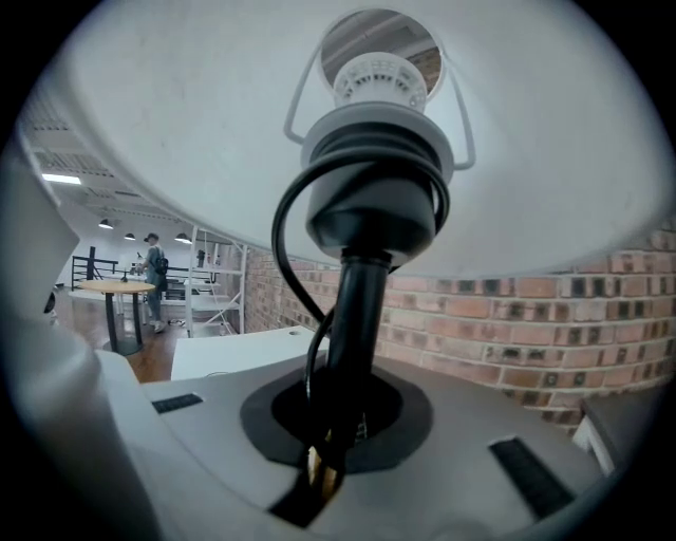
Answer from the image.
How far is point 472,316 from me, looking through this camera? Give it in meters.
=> It's about 0.345 m away.
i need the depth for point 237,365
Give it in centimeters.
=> I'd estimate 39.3 cm.
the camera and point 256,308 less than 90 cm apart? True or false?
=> False.
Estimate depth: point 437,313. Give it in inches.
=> The camera is 16.3 in from point 437,313.
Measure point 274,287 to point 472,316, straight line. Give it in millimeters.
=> Looks like 1177 mm.
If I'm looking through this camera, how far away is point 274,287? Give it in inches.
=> Depth: 45.4 in.
